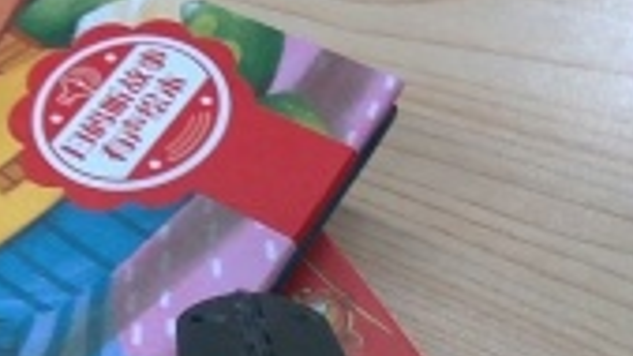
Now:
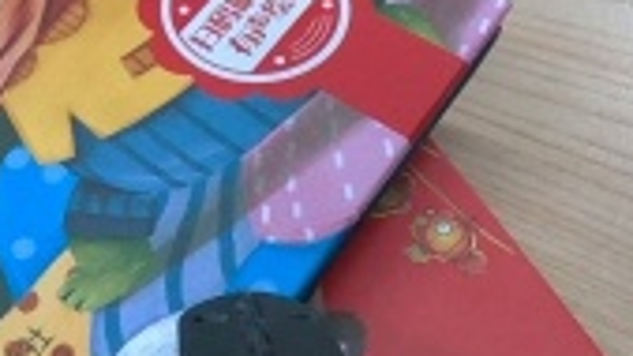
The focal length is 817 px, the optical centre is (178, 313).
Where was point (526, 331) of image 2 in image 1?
out of view
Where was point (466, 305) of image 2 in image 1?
out of view
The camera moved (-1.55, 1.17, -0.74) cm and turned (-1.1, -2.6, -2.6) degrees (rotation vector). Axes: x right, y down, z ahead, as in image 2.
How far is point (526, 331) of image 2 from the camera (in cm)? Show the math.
Match in image 1: out of view, so can't triangulate
Estimated depth ~ 12.2 cm
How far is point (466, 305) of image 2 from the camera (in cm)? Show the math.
Match in image 1: out of view, so can't triangulate
Estimated depth ~ 12.5 cm
